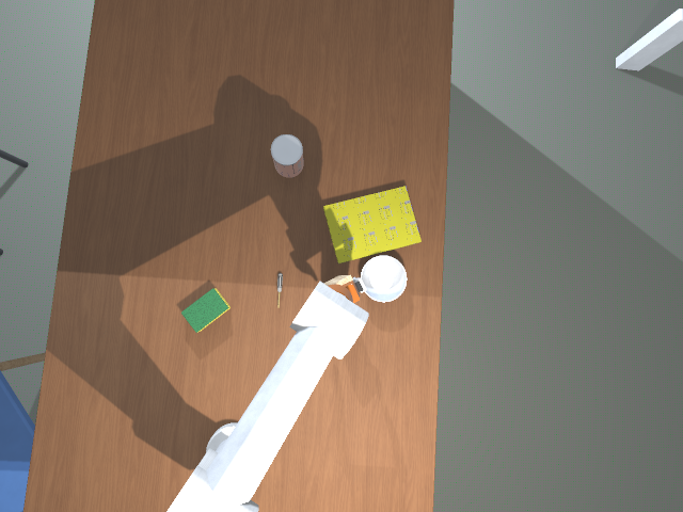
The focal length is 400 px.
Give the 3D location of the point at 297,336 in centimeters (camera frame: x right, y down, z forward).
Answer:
(-6.8, 12.4, 61.9)

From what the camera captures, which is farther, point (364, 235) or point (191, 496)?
point (364, 235)

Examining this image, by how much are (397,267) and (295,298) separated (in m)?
0.269

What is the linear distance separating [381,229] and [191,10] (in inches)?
30.22

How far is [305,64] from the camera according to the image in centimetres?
106.8

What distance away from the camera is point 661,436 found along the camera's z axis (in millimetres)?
1791

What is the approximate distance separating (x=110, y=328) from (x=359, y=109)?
0.832 m

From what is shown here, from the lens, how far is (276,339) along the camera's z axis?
993 millimetres

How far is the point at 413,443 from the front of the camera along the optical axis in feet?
3.258

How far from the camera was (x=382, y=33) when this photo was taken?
1093mm

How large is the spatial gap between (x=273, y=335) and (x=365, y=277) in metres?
0.269

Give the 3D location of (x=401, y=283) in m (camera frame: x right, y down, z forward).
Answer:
(0.152, 0.068, 1.008)

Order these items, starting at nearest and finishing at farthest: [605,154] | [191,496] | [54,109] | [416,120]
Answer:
[191,496] → [416,120] → [54,109] → [605,154]

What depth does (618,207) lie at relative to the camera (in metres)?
1.883

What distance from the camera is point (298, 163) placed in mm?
954

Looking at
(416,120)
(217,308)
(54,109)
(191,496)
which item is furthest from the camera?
(54,109)

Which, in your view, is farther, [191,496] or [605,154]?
[605,154]

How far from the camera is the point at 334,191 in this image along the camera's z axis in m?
1.040

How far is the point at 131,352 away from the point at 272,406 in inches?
22.90

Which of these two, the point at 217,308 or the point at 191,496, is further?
the point at 217,308

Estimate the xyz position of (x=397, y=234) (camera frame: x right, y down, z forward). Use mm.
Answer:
(142, -56, 1020)

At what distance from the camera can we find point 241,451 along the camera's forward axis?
521 millimetres

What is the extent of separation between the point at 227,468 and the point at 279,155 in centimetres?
65.3
